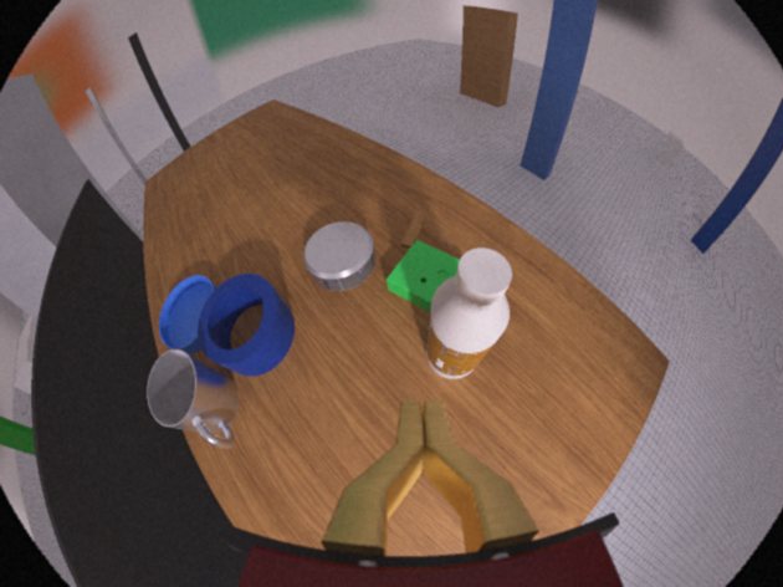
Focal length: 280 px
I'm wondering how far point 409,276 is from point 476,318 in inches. 5.8 inches
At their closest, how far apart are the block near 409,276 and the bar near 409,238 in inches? 0.3 inches
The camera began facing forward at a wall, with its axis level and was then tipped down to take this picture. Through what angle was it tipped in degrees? 61°
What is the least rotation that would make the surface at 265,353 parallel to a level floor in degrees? 89°
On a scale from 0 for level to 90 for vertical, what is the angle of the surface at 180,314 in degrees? 0°
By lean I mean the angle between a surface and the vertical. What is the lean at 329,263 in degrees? 90°
